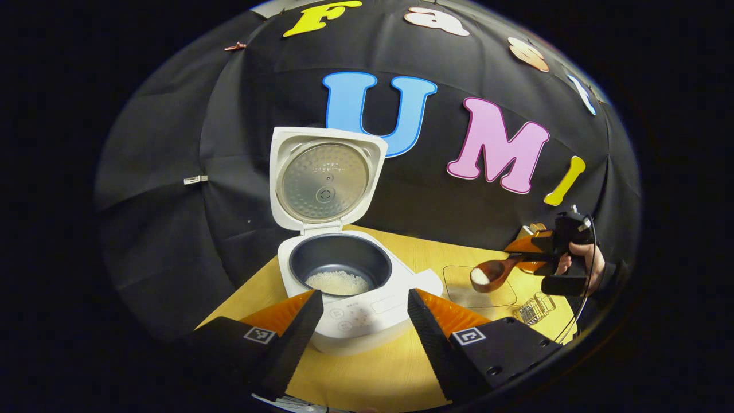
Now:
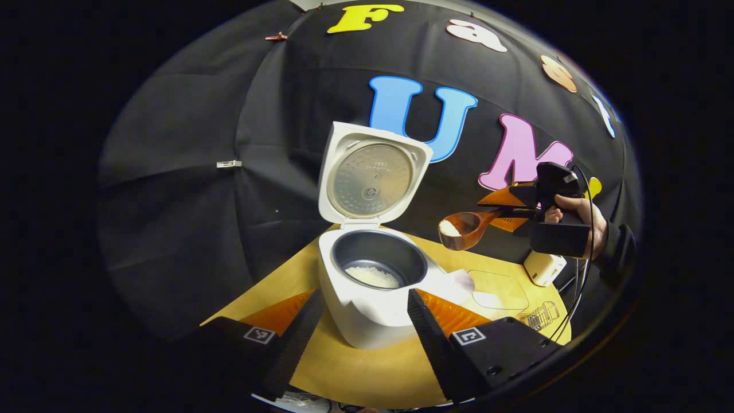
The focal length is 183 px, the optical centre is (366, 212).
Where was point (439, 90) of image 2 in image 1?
[395, 80]
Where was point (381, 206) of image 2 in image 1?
[340, 207]
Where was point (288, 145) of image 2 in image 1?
[250, 153]
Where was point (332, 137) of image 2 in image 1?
[272, 143]
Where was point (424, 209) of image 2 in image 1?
[392, 204]
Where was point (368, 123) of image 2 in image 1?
[324, 122]
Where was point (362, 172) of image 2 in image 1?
[312, 175]
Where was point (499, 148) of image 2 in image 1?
[466, 133]
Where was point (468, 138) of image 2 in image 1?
[431, 126]
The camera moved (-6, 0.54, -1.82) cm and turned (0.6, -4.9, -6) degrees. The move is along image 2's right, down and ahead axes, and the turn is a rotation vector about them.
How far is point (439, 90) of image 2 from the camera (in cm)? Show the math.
In image 1: (395, 80)
Lens distortion: too large to triangulate
Depth by eye ≈ 40.5 cm
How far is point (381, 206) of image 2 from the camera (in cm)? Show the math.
In image 1: (340, 207)
Lens distortion: small
Corrected for the turn = (340, 207) rotated by (-0.6, 4.9, 6) degrees = (356, 207)
Shift in x = 356 − 381 = -25 px
Pixels from centre = 356 − 366 = -10 px
Depth = (focal length × move right − pixels from centre × move ahead) / shift = (183 × (-6) − (-10) × (-1.82)) / (-25) = (-1098 − 18.2) / (-25) = -1116.2 / (-25) = 44.6 cm
